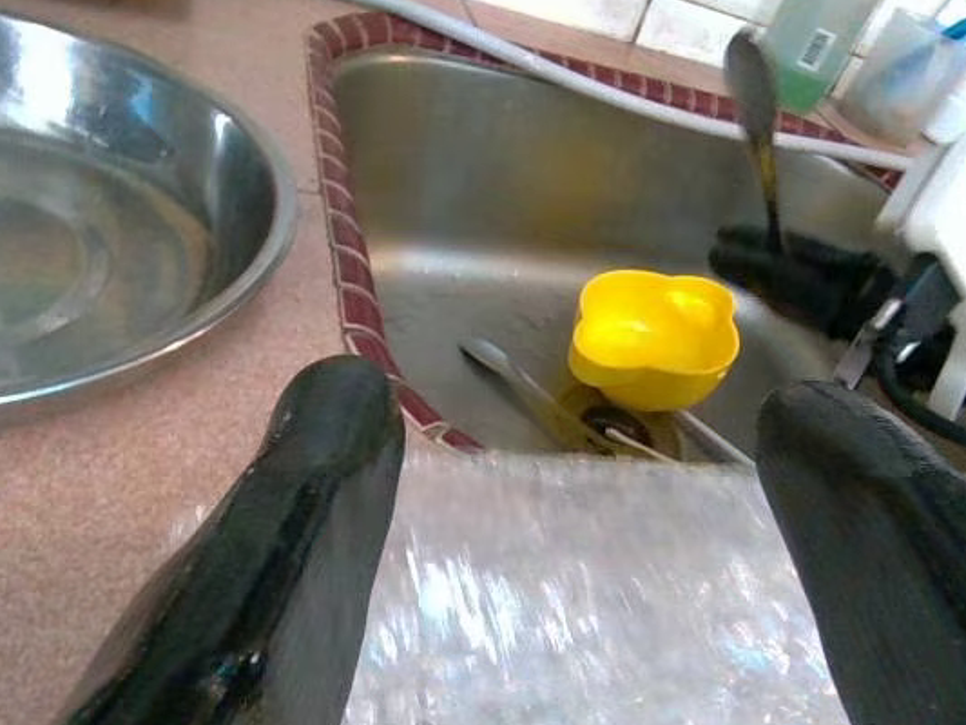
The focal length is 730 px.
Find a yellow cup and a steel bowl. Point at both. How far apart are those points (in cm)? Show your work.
Yellow cup: at (656, 336), depth ≈ 47.7 cm
Steel bowl: at (124, 203), depth ≈ 20.9 cm
Difference across the image ≈ 20.0 cm
Depth difference = 47.7 - 20.9 = 26.8 cm
Distance = sqrt(difference across the image^2 + depth difference^2) = sqrt(20.0^2 + 26.8^2) = 33.4 cm
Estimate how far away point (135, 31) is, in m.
0.288
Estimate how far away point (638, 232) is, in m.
0.538
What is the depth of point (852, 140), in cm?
54.1
